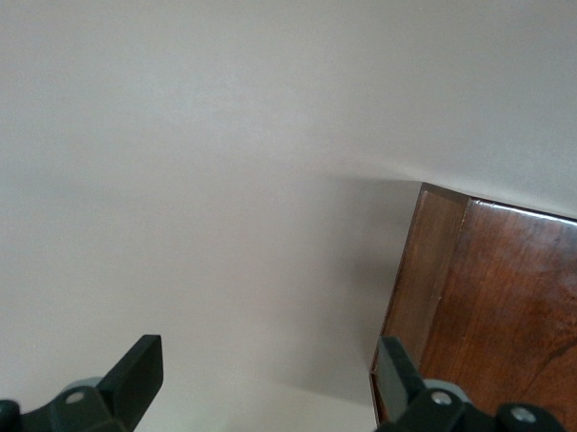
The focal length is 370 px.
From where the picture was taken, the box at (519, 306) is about 15.1 in away.
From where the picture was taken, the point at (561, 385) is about 15.4 in away.
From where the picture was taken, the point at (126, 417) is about 5.0 in away.
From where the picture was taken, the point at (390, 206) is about 23.3 in away.
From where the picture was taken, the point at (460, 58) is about 21.5 in away.
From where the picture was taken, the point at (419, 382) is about 4.6 in away.
